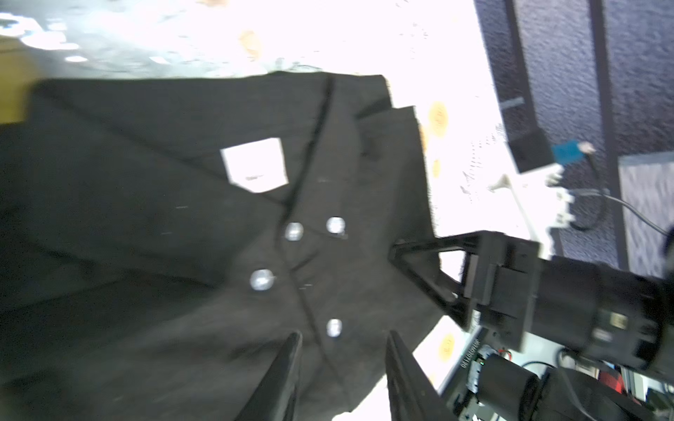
What would the camera-frame (x right, y up, z forward) coordinates of the white label be, in centimetres, if you shifted the origin to the gripper's fingertips?

(-5.4, 7.8, 5.1)

